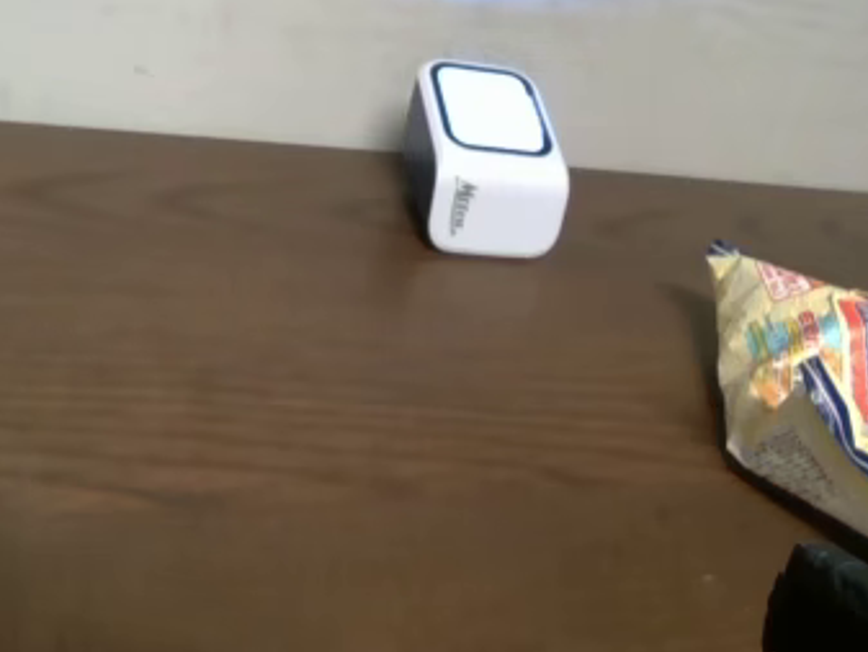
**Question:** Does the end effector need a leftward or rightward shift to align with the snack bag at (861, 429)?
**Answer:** Right

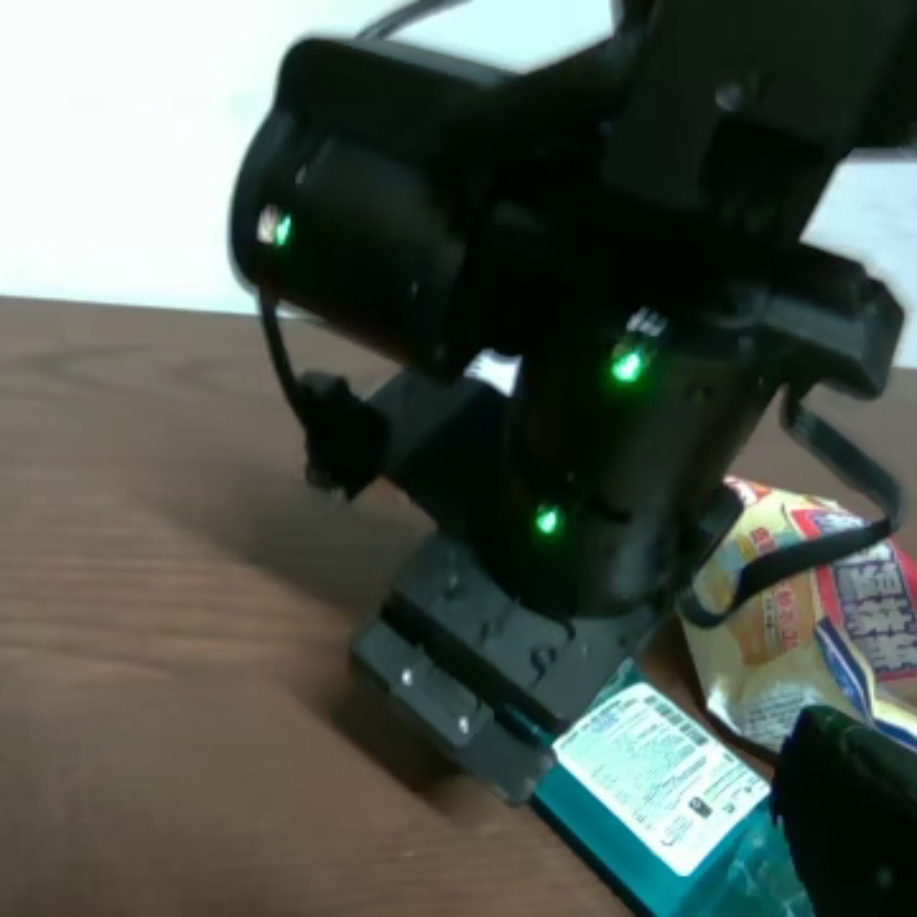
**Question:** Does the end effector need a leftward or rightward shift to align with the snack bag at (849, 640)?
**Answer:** Right

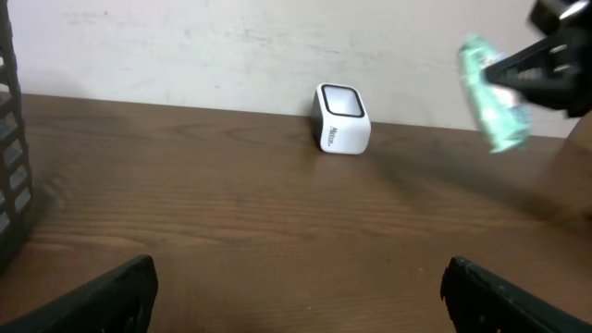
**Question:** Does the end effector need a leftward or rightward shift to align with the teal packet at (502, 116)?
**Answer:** Right

